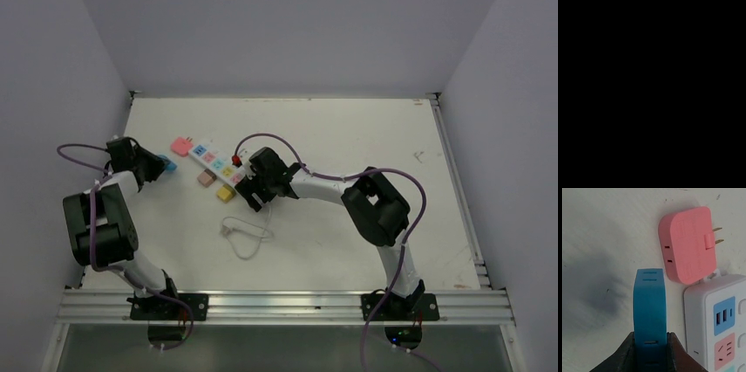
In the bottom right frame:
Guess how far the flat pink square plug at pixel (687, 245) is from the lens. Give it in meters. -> 0.210 meters
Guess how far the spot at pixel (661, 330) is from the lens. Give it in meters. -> 0.115 meters
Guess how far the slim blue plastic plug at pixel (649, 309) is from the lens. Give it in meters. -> 0.113 meters
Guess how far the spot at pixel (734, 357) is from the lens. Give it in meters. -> 0.258 meters
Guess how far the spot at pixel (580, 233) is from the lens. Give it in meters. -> 0.169 meters
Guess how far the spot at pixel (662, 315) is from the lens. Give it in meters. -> 0.114 meters
